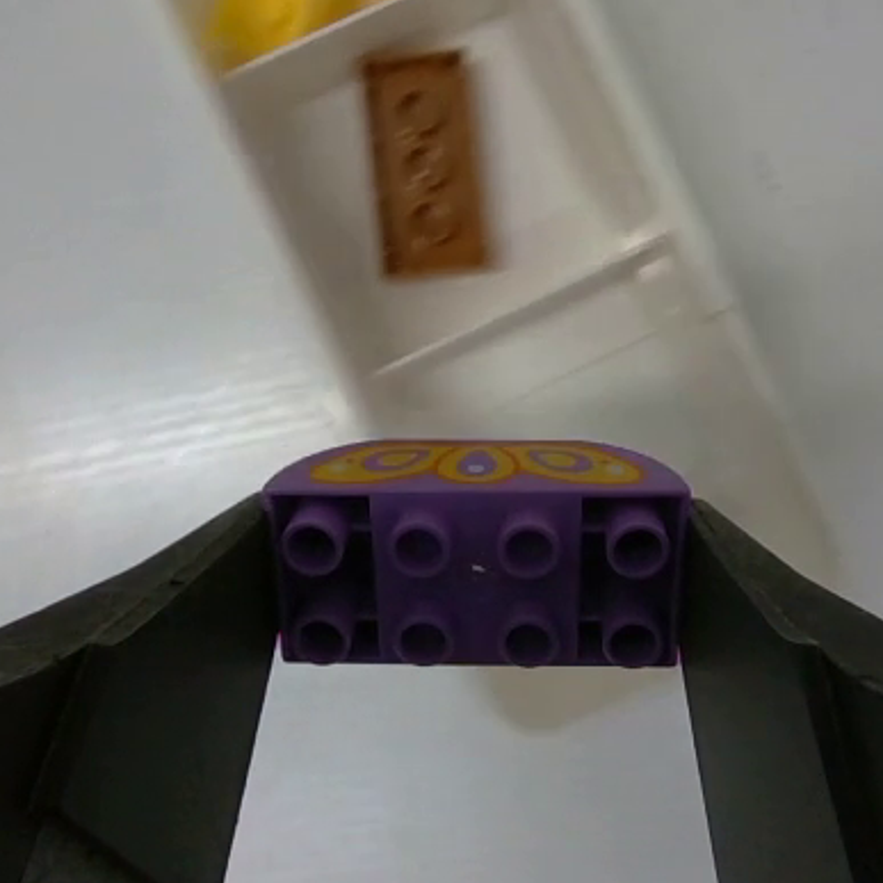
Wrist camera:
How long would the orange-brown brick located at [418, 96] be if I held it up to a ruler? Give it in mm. 61 millimeters
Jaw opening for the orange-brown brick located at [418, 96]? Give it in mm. 29 millimeters
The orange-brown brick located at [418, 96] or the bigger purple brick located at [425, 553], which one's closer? The bigger purple brick
